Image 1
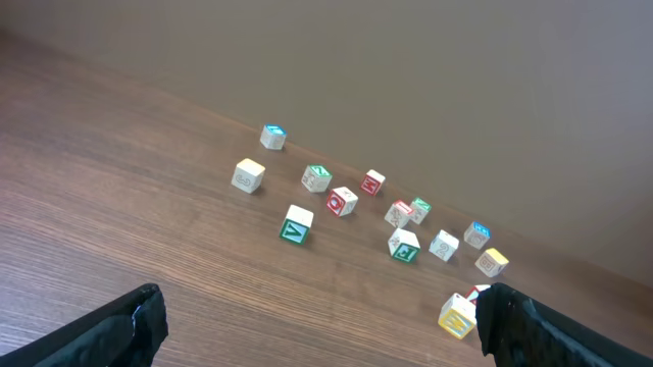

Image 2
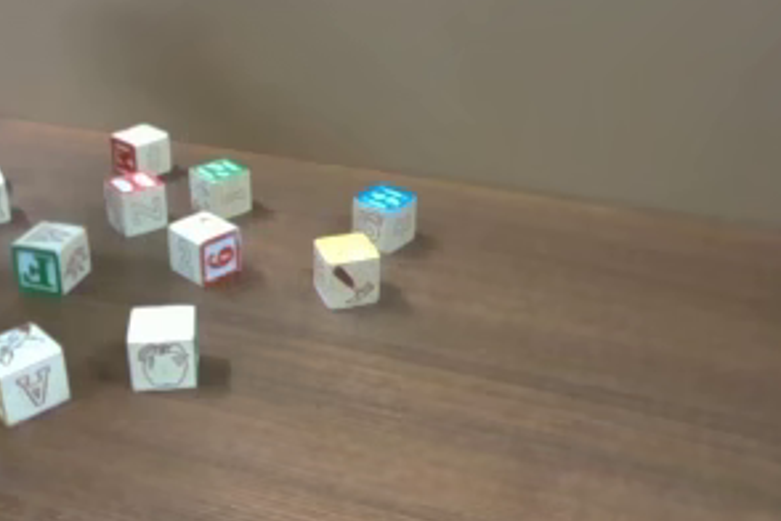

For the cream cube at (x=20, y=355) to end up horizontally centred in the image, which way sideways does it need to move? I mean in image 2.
right
